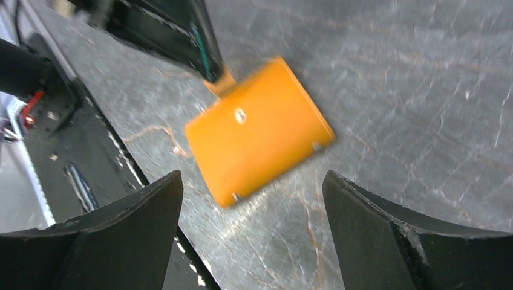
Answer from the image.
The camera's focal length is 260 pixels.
Distance from the jaw tips to the orange card holder at [259, 132] along the approach axis? 54 millimetres
Compute the lateral displacement of the orange card holder at [259, 132] from the center of the fingertips. right: 5 millimetres
